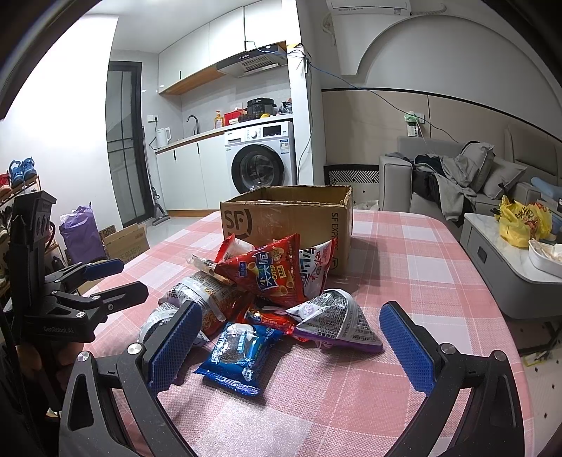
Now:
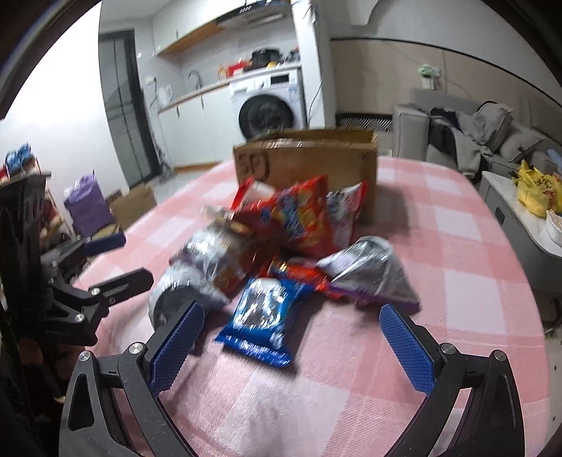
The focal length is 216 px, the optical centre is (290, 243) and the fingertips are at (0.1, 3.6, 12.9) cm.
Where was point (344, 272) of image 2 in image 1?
[308, 318]
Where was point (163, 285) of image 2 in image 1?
[152, 320]
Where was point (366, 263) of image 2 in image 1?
[327, 311]
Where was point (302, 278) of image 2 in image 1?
[274, 324]
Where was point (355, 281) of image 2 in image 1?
[317, 325]
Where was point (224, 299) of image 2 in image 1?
[205, 338]
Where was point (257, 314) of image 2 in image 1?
[232, 352]
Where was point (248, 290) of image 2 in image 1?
[226, 332]
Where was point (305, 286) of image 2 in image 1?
[275, 331]
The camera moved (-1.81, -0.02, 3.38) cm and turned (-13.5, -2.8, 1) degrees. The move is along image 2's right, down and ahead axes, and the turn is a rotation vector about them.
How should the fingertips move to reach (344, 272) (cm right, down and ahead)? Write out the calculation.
Match in image 1: (308, 318)
Lens distortion: small
Without the rotation = (308, 318) rotated by (13.5, 2.8, -1) degrees = (318, 264)
Disparity in x = 318 - 344 = -26 px
Pixels from centre = 318 - 290 = 28 px
Depth = (focal length * move right - pixels from centre * move ahead) / disparity = (216 * (-1.81) - 28 * 3.38) / (-26) = (-390.96 - 94.64) / (-26) = -485.6 / (-26) = 18.7 cm
Right of the camera: about 4.8 cm
Down from the camera: about 2.6 cm
From the fingertips = (right, down, depth) - fingertips = (4.8, 2.6, 18.7) - (0.1, 3.6, 12.9) = (4.7, -1.0, 5.8) cm
Is that point where the fingertips would close? no
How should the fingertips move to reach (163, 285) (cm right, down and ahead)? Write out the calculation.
Match in image 1: (152, 320)
Lens distortion: too large to triangulate
Depth by eye: about 18.4 cm
Right of the camera: about -12.6 cm
Down from the camera: about 4.1 cm
From the fingertips = (right, down, depth) - fingertips = (-12.6, 4.1, 18.4) - (0.1, 3.6, 12.9) = (-12.7, 0.5, 5.5) cm
Is that point where the fingertips would close? no
